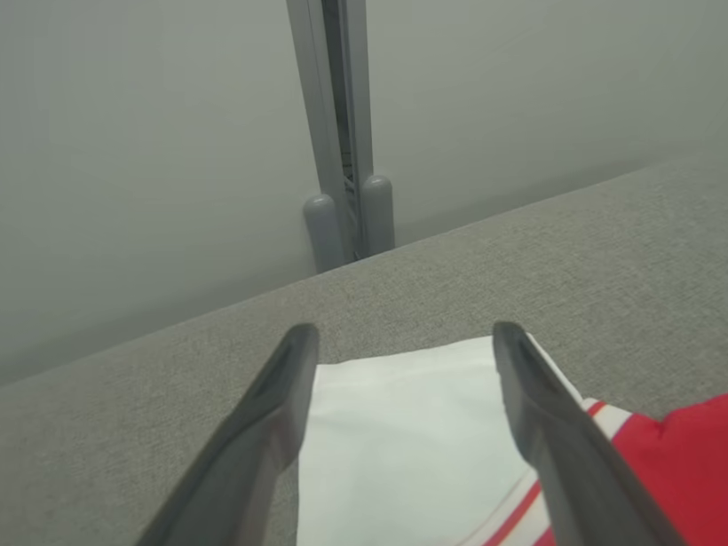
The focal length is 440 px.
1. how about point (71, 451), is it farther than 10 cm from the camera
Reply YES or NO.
YES
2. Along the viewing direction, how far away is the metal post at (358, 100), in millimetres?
About 492 mm
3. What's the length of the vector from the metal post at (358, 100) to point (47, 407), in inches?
About 15.6 in
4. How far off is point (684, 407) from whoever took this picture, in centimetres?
About 18.0 cm
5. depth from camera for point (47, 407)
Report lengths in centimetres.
About 23.7 cm
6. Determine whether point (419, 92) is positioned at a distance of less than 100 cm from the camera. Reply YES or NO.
YES
